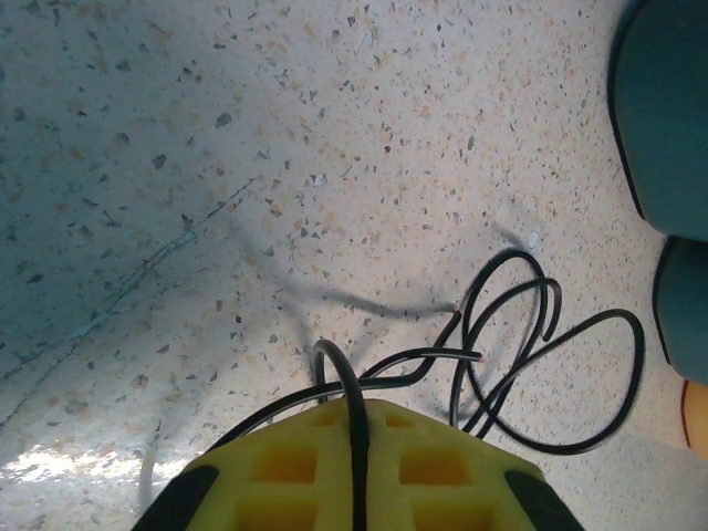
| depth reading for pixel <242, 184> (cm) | 11.2 |
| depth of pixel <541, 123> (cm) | 18.7 |
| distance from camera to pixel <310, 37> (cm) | 11.6 |
